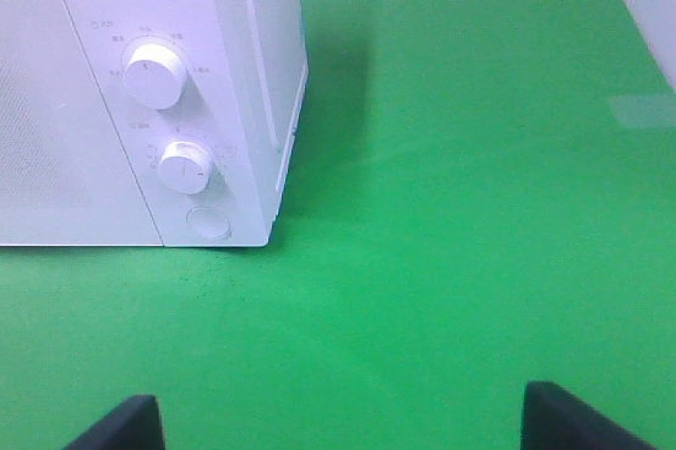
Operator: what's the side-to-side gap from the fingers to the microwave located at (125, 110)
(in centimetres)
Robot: My estimate is 13.2 centimetres to the left.
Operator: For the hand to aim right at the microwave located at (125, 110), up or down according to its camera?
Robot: I'd say up.
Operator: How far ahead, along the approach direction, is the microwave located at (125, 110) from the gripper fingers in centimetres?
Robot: Looks like 32.6 centimetres.
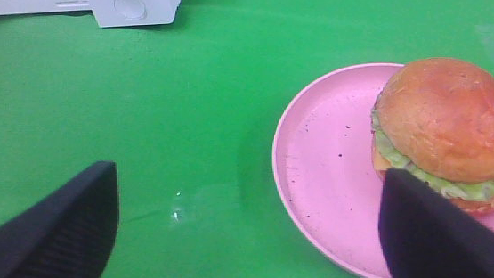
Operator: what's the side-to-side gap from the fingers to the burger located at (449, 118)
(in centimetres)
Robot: My estimate is 14.0 centimetres to the right.
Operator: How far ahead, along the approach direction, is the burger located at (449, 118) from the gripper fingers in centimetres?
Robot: Looks like 17.8 centimetres.
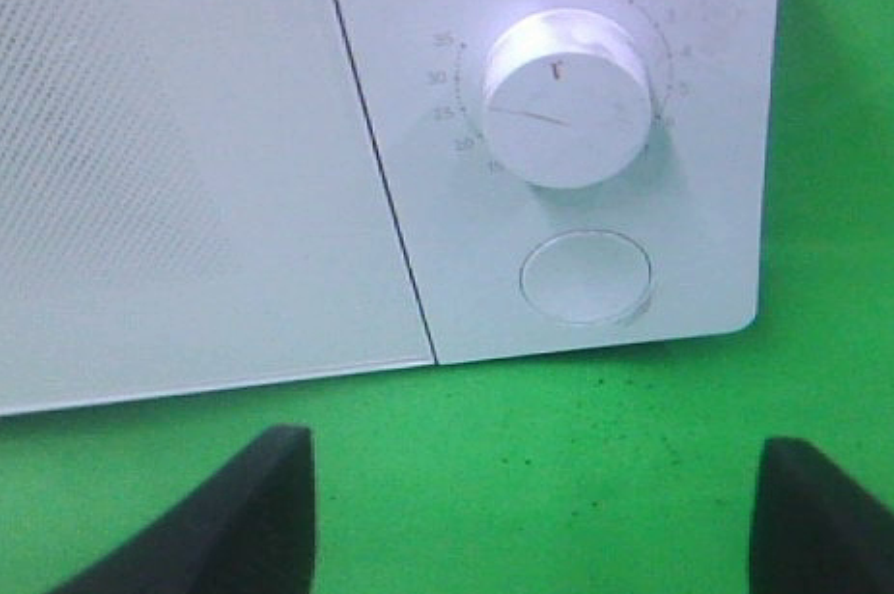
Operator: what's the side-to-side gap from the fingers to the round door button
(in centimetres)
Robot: My estimate is 1.5 centimetres to the right.
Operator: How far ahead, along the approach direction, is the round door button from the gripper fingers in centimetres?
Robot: Looks like 13.3 centimetres.
